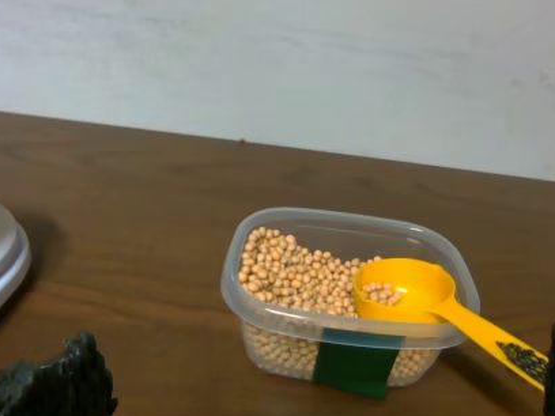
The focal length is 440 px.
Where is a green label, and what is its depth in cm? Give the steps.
Pixel: (352, 362)
Opposite edges: (319, 350), (390, 368)
Apparent span = sqrt((390 - 319)**2 + (368 - 350)**2) = 73 px
Physical span ~ 4.6 cm
Depth = focal length * physical span / apparent span = 440 * 4.6 / 73 = 27.7 cm
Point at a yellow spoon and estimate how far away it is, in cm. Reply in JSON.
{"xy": [408, 292], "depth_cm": 30.7}
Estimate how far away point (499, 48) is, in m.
0.545
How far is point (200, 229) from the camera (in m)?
0.418
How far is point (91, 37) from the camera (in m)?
0.532
